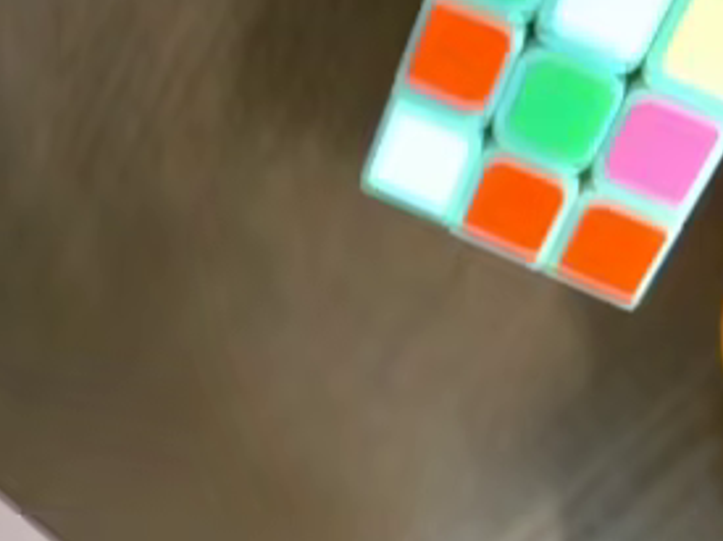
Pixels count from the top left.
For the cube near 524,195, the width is 17 millimetres.
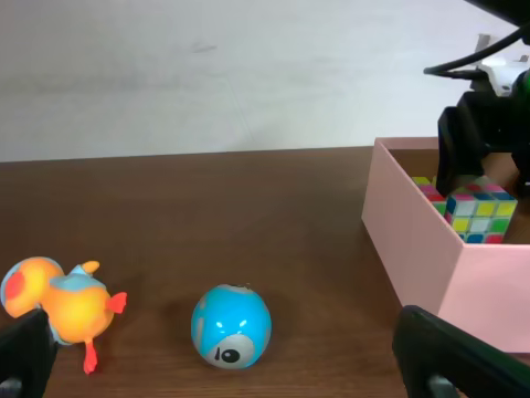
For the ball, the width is 56 millimetres.
